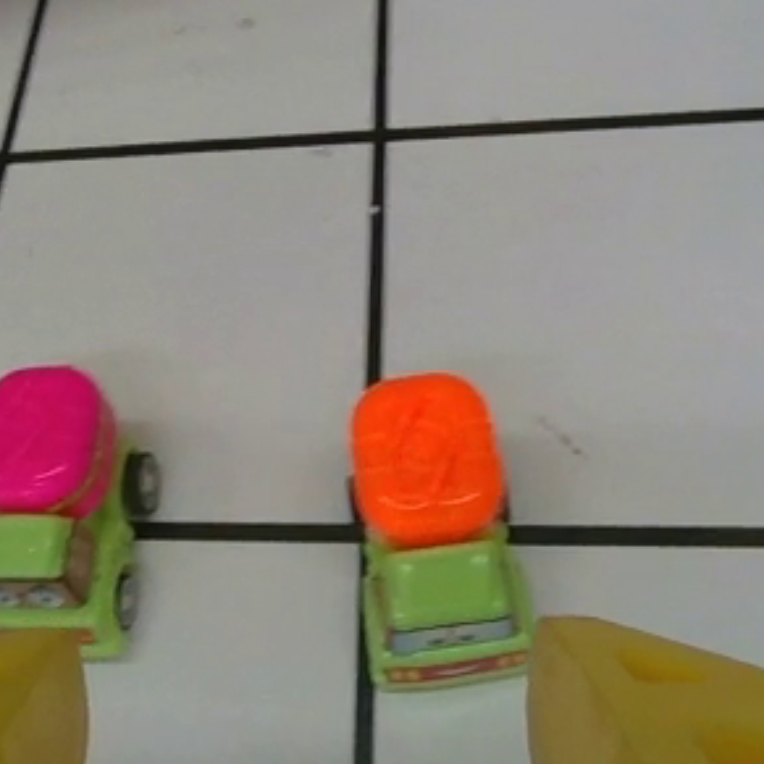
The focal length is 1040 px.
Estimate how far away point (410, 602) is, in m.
0.17
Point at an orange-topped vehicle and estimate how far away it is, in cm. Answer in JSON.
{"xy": [447, 607], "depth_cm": 17.0}
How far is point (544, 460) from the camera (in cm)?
20.8
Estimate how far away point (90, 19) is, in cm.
29.6
